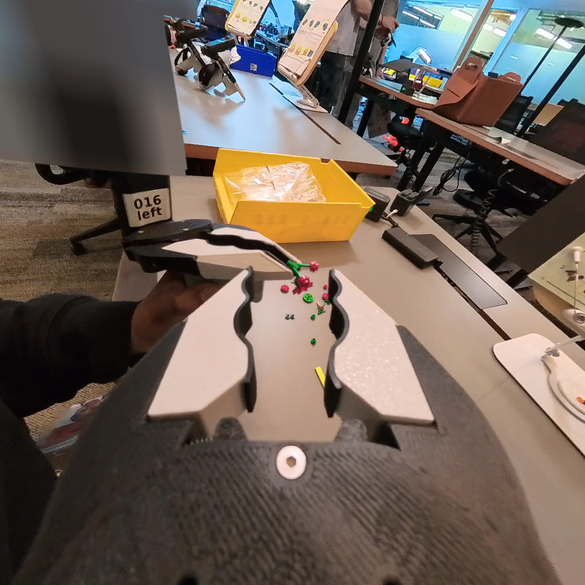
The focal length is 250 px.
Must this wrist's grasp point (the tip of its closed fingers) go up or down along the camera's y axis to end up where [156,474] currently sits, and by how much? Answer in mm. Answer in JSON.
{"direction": "down", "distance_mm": 50}

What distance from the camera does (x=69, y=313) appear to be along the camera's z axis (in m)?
0.245

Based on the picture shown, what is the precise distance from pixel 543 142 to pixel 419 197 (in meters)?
2.167

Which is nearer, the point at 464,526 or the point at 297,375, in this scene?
the point at 464,526

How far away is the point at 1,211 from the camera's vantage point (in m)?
1.276

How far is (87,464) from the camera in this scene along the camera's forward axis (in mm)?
53

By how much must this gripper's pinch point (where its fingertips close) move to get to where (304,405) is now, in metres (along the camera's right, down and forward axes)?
(0.015, 0.155, 0.153)

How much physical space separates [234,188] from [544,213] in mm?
524

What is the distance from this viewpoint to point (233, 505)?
4.4 centimetres

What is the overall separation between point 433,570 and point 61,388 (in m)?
0.336

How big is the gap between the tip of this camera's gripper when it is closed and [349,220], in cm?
40.8

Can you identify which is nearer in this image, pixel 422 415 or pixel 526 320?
pixel 422 415

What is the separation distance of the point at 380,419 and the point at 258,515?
35 mm

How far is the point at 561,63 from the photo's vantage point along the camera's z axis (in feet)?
12.794

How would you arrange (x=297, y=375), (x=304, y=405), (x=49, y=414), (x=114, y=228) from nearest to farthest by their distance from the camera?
(x=304, y=405)
(x=297, y=375)
(x=49, y=414)
(x=114, y=228)

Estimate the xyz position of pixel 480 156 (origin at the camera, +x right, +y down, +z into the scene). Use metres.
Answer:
(1.256, -0.907, 1.635)

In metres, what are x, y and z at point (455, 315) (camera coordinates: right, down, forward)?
(0.319, 0.044, 0.481)

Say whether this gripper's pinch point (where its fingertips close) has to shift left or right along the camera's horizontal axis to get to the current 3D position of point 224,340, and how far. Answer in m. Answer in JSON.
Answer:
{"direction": "left", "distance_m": 0.023}

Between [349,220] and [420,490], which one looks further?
[349,220]

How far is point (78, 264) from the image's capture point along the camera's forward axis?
3.808 feet

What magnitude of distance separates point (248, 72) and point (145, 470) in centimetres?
201.7

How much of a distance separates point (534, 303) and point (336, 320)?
2.301 m

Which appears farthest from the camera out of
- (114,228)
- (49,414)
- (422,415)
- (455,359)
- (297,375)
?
(114,228)

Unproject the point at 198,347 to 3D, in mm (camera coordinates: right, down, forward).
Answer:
(-31, 18, 81)

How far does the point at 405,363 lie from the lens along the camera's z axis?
0.251ft

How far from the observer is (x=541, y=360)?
0.440 metres

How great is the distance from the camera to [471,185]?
1.931 metres
